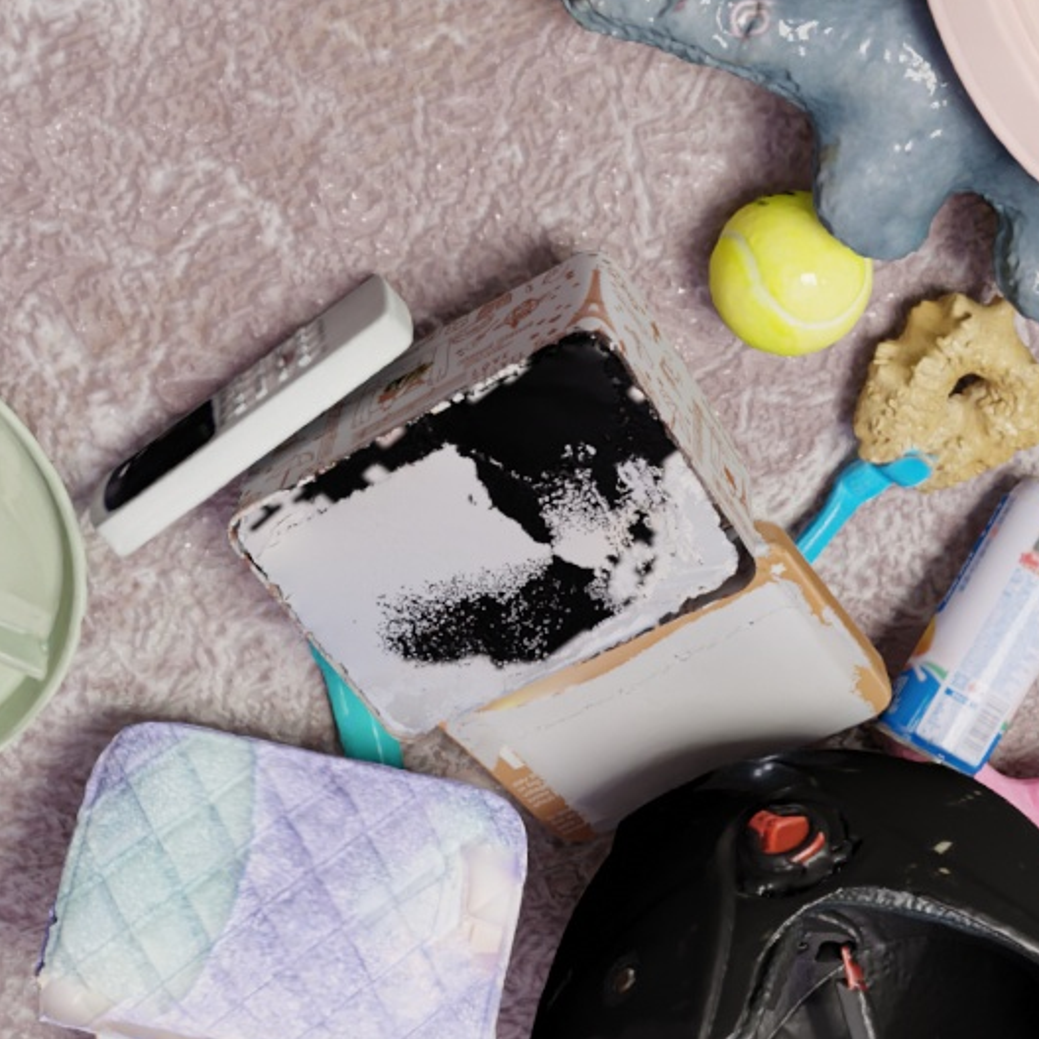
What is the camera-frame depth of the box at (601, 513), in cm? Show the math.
Edges: (401, 353), (685, 781)
True size across the view ~ 21.4 cm
Apparent size = sqrt((685 - 401)**2 + (781 - 353)**2) = 514 px
Focal length ~ 1810 px
Depth = focal length * true size / apparent size = 1810 * 21.4 / 514 = 75.4 cm
